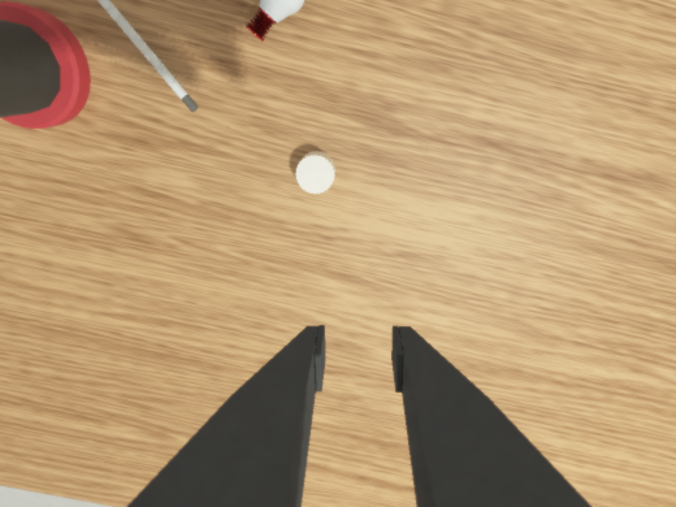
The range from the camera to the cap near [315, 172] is 38.0 centimetres.
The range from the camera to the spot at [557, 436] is 50.0 centimetres.
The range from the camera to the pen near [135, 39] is 36.0 centimetres.
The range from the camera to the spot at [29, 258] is 43.6 centimetres.
